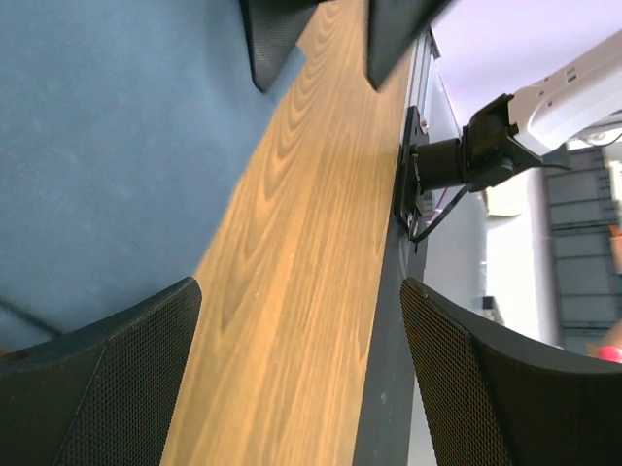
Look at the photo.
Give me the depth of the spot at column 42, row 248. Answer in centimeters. roughly 12.3 cm
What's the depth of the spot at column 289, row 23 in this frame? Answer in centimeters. roughly 24.3 cm
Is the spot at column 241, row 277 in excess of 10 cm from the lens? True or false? true
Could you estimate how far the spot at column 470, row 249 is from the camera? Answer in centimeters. roughly 85.3 cm
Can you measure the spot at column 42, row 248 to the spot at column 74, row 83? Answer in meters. roughly 0.059 m
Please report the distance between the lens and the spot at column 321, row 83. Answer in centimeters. roughly 33.3 cm
